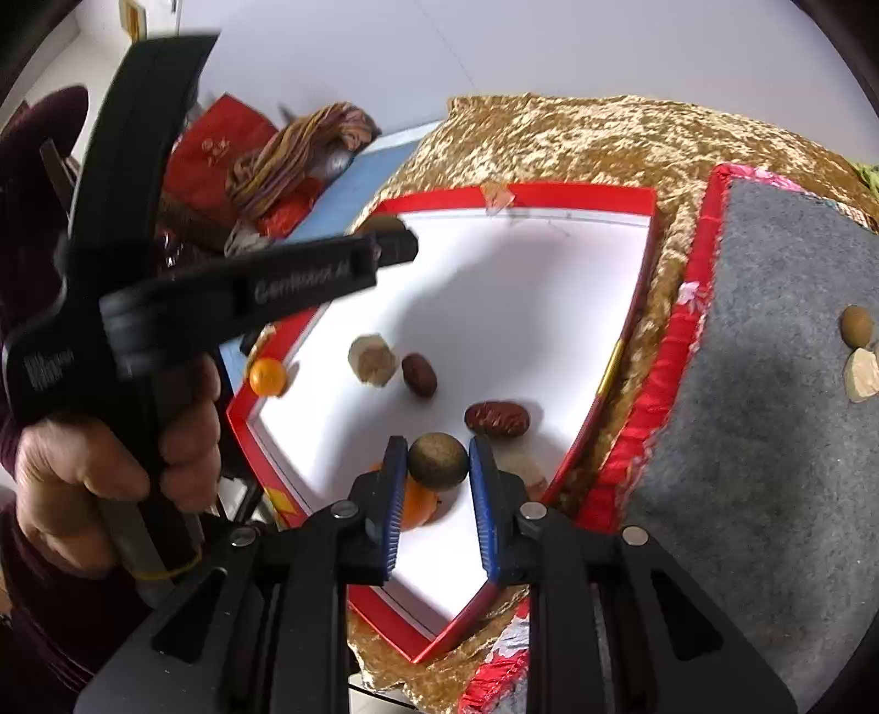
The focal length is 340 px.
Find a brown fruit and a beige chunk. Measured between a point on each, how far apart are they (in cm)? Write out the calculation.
Brown fruit: pixel (501, 420), depth ≈ 14.1 cm
Beige chunk: pixel (371, 358), depth ≈ 19.2 cm
Gap in the image plane ≈ 7.1 cm
Depth gap = 19.2 − 14.1 = 5.1 cm
Distance = √(gap in the image plane² + depth gap²) = √(7.1² + 5.1²) = 8.7 cm
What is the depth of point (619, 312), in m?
0.15
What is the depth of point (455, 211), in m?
0.27
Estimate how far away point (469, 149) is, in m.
0.33
